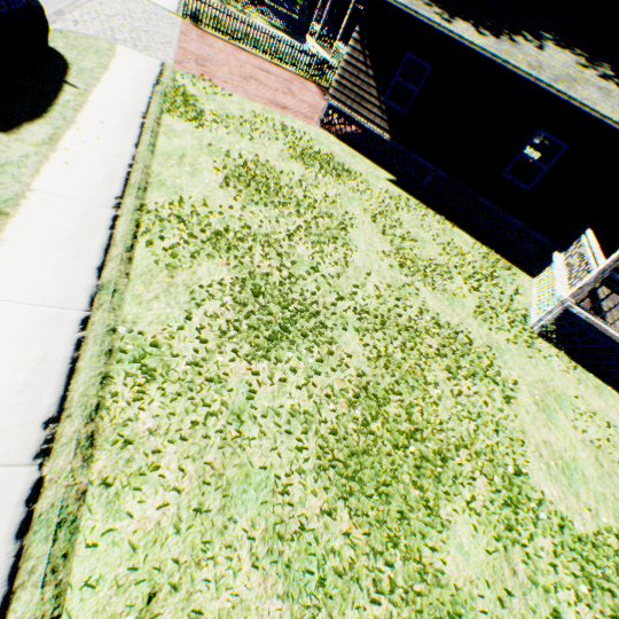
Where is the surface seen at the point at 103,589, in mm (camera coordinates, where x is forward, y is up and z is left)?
(2639, -2078, 1529)

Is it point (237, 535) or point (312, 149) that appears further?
point (312, 149)

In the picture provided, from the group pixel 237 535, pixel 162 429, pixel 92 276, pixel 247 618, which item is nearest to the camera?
pixel 247 618

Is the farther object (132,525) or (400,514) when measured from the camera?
(400,514)

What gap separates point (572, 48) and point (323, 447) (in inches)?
611

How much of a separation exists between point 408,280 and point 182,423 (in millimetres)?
6271

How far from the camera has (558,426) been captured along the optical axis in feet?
22.6

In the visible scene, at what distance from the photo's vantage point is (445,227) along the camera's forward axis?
493 inches

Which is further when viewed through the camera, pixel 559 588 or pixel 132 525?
pixel 559 588

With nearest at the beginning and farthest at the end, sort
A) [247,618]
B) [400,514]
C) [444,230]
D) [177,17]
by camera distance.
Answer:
1. [247,618]
2. [400,514]
3. [444,230]
4. [177,17]

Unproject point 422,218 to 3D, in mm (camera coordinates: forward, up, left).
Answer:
(12313, 3011, -3706)

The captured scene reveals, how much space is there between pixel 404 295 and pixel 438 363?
186cm

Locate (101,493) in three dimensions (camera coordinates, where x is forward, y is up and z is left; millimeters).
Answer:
(3050, -1573, 1782)

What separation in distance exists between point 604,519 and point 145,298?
7293 mm

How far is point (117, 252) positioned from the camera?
16.4ft

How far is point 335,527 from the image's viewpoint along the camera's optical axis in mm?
3736

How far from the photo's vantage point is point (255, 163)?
30.9ft

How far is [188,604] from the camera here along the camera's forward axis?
2.79m

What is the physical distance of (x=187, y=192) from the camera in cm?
713

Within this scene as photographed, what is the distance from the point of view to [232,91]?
44.2 feet

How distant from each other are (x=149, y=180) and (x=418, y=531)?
7014 millimetres

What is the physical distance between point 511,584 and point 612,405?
248 inches

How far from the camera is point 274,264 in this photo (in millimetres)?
6655
